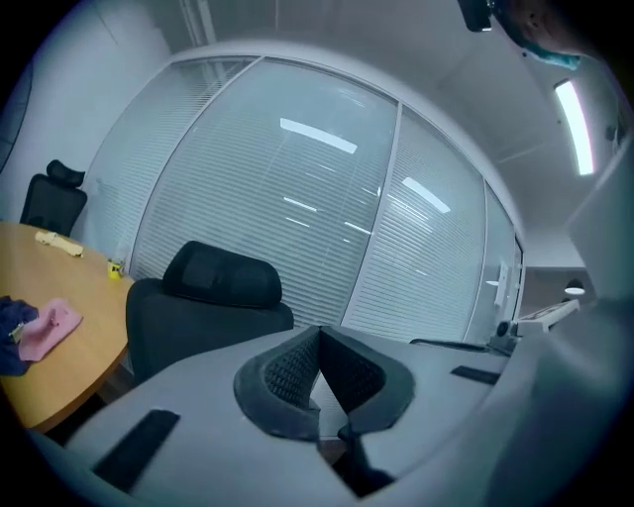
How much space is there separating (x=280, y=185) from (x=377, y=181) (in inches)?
18.99

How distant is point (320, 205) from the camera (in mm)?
642

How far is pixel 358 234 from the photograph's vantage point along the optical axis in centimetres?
67.3

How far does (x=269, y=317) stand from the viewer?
0.473 meters

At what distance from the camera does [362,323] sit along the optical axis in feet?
2.121

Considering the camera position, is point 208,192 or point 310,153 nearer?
point 208,192

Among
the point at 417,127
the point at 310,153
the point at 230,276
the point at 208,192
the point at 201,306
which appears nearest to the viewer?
the point at 201,306

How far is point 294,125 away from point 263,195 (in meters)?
0.424

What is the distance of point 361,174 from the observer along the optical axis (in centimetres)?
68.4

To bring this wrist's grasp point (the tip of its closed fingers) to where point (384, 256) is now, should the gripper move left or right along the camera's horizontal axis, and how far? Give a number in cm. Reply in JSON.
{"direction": "right", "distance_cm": 30.7}

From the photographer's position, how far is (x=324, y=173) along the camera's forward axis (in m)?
0.649

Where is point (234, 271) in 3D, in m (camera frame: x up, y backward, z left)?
(-0.063, -0.416, 0.255)

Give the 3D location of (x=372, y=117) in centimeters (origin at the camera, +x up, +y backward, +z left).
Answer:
(83.9, -71.9, -34.0)

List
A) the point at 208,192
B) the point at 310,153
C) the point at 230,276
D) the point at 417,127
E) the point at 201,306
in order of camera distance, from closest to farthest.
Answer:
1. the point at 201,306
2. the point at 230,276
3. the point at 208,192
4. the point at 310,153
5. the point at 417,127

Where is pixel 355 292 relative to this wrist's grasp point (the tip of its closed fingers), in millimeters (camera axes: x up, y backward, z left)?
(-133, -533, -155)

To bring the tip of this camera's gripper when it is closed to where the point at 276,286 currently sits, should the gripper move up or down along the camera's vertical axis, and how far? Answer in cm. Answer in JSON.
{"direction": "down", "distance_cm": 7.0}

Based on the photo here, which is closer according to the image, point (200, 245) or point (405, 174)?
point (200, 245)

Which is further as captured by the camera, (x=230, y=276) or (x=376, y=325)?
(x=376, y=325)

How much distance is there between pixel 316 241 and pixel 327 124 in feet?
2.107

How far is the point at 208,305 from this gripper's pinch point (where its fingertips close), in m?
0.402

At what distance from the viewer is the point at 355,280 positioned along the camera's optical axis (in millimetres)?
662

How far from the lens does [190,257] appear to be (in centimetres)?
32.6

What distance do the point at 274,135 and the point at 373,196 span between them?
1.891 feet

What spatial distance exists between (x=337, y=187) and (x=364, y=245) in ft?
0.967

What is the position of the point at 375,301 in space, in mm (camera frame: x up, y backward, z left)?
(-240, -664, -272)

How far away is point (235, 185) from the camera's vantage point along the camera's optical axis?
0.571 metres

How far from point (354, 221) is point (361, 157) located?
35.2cm
